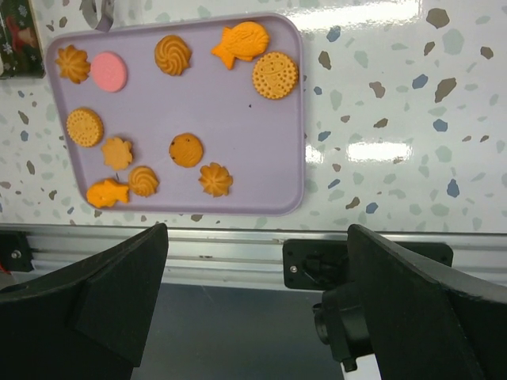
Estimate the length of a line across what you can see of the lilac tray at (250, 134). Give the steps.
Actual size ≈ 22.3 cm
Edges: (173, 23), (176, 211)
Apparent size = √((176 − 173)² + (211 − 23)²) = 188 px
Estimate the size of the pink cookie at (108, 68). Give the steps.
Actual size ≈ 4.4 cm
Edges: (108, 51), (108, 91)
Apparent size = 91 − 51 = 40 px
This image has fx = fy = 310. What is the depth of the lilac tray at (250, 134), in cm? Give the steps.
Depth = focal length × actual size ÷ apparent size = 310 × 22.3 ÷ 188 = 36.8 cm
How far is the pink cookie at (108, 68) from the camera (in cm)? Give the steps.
Depth = focal length × actual size ÷ apparent size = 310 × 4.4 ÷ 40 = 34.1 cm
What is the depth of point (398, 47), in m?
0.31
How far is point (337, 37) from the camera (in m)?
0.32
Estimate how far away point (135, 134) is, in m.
0.39
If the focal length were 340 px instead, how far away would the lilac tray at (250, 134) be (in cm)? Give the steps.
Depth = focal length × actual size ÷ apparent size = 340 × 22.3 ÷ 188 = 40.3 cm
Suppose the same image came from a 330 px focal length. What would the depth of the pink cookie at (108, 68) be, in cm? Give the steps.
Depth = focal length × actual size ÷ apparent size = 330 × 4.4 ÷ 40 = 36.3 cm
